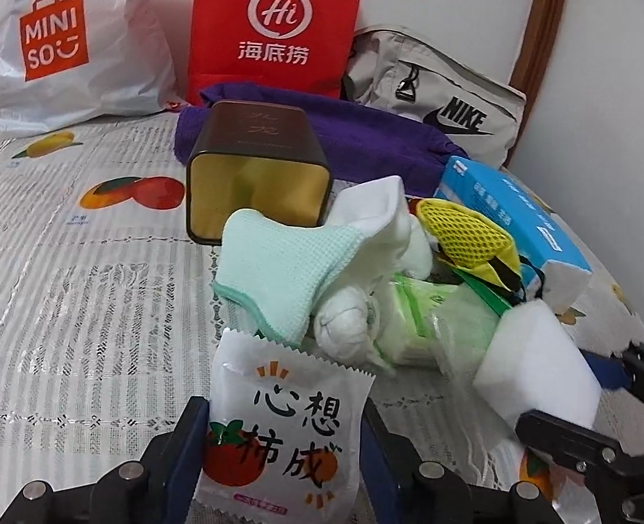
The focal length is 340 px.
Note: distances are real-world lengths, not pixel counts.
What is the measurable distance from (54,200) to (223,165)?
15.8 cm

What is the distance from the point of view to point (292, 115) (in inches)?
9.46

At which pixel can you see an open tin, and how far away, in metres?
(258,177), 0.179 metres

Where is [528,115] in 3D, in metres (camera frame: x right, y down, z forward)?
(0.525, -0.389, 0.685)

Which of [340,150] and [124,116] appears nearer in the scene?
[340,150]

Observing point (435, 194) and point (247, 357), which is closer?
point (247, 357)

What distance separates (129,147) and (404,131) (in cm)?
38.3

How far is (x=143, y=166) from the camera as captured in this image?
0.860ft

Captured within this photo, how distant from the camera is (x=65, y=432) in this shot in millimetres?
91

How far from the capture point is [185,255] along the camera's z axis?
0.616 ft

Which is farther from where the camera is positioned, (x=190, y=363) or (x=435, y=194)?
(x=435, y=194)

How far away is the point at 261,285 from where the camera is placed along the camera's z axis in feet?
0.483

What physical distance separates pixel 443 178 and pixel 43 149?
16.73 inches

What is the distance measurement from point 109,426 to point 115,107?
377 millimetres

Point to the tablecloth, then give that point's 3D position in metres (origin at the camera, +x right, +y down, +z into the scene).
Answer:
(26, 333), at (-0.144, 0.029, 0.117)

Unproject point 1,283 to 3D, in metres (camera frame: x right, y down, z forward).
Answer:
(-0.186, 0.003, 0.133)

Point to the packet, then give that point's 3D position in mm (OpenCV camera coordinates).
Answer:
(282, 445), at (-12, 58, 96)

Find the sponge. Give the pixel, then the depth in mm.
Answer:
[534, 366], 121 mm

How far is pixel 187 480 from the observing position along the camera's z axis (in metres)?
0.071

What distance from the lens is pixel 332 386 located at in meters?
0.110

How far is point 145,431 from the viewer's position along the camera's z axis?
0.344 feet
